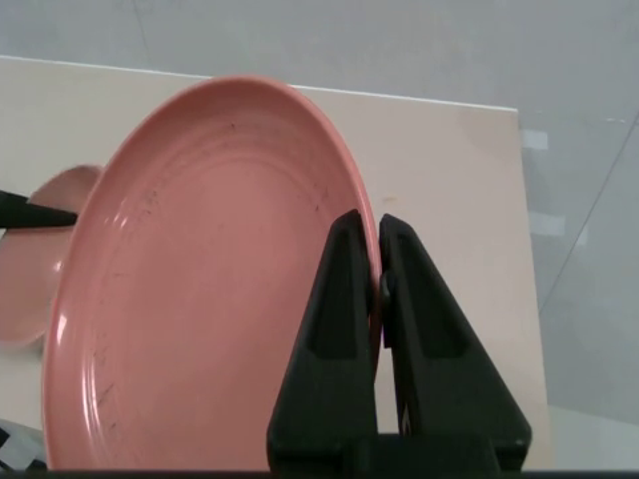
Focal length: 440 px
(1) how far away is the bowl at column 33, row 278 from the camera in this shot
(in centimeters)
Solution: 36.6
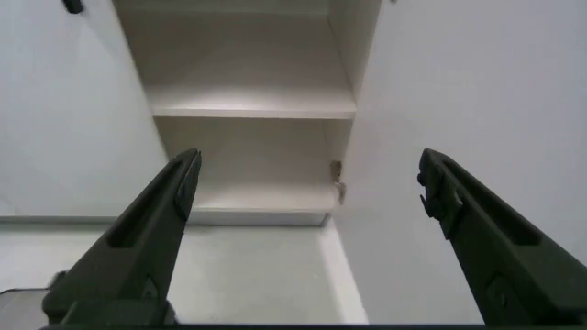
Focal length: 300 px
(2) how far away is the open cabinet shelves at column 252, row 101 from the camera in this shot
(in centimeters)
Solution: 54.6
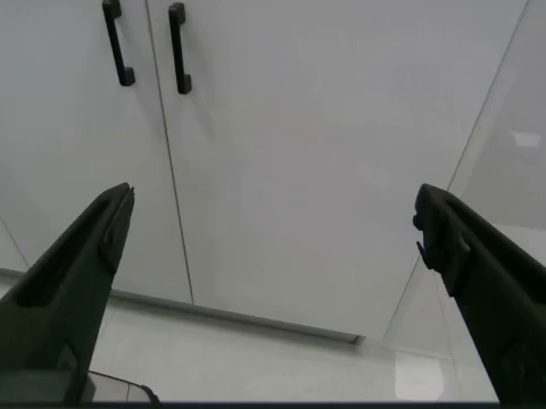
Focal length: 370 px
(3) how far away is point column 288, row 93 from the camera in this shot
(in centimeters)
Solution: 43.9
